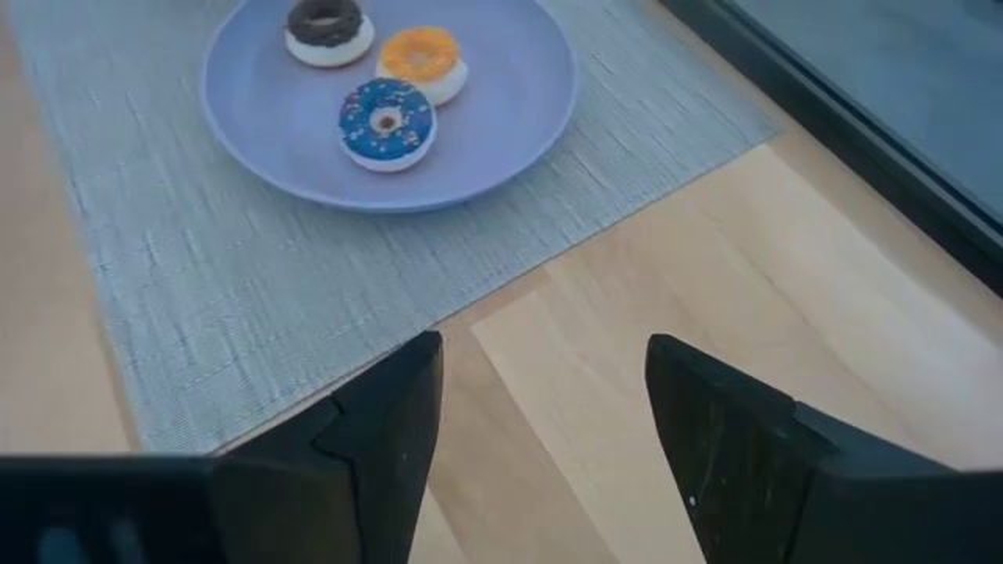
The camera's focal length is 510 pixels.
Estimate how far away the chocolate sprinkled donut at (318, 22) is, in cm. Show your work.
True size ≈ 4.2 cm
Edges: (287, 23), (361, 23)
Apparent size = 361 − 287 = 74 px
Depth = focal length × true size / apparent size = 510 × 4.2 / 74 = 28.9 cm
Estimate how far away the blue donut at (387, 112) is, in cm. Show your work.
True size ≈ 4.7 cm
Edges: (339, 119), (433, 119)
Apparent size = 433 − 339 = 94 px
Depth = focal length × true size / apparent size = 510 × 4.7 / 94 = 25.5 cm
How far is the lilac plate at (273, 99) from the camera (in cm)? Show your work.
True size ≈ 18.5 cm
Edges: (206, 106), (571, 106)
Apparent size = 571 − 206 = 365 px
Depth = focal length × true size / apparent size = 510 × 18.5 / 365 = 25.8 cm
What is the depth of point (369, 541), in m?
0.065
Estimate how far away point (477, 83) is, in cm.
30.0
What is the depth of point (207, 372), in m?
0.213
